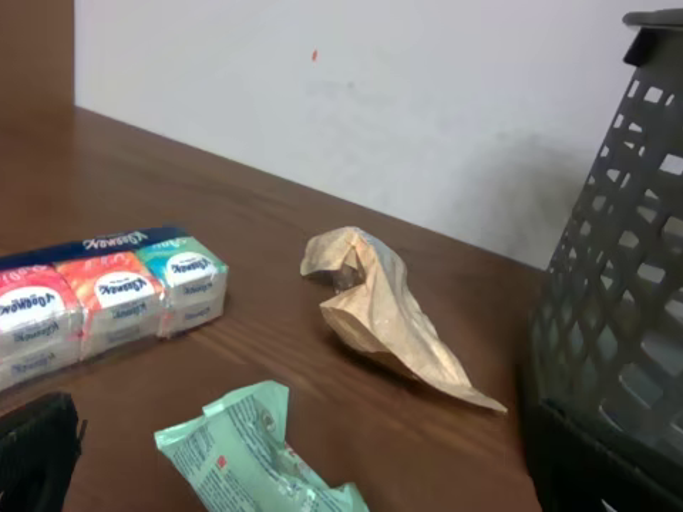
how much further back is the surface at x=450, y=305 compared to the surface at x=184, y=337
About 14.5 cm
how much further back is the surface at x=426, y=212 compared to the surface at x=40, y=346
About 37.2 cm
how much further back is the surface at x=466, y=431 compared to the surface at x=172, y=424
About 6.6 cm
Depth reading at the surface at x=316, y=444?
About 29.6 cm
